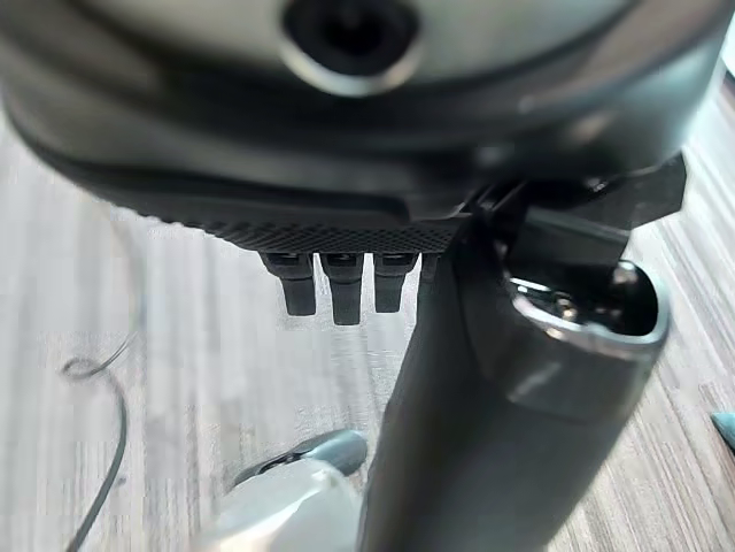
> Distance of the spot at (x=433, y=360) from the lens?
80 millimetres.
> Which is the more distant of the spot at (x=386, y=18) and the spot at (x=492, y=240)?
The spot at (x=492, y=240).
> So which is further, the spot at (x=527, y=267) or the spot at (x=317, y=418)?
The spot at (x=317, y=418).
